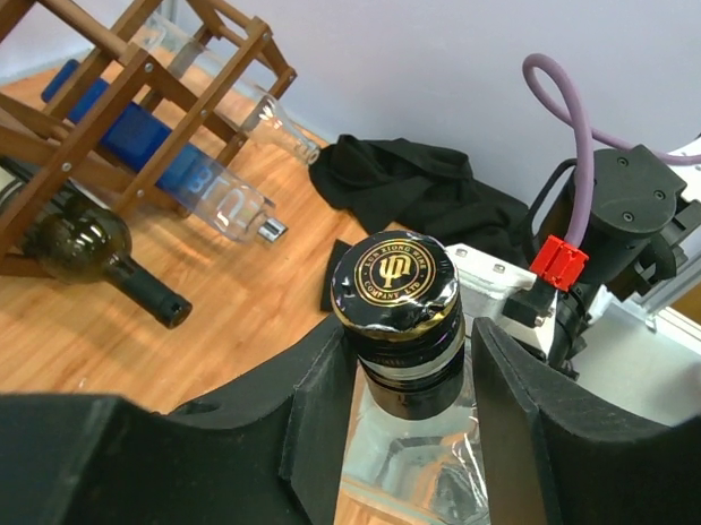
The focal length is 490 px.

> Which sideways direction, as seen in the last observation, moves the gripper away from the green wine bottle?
right
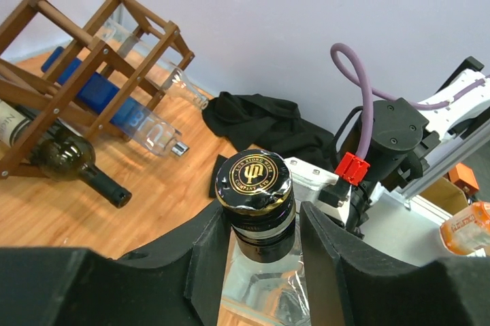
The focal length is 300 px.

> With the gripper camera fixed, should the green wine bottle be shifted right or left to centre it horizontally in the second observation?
right
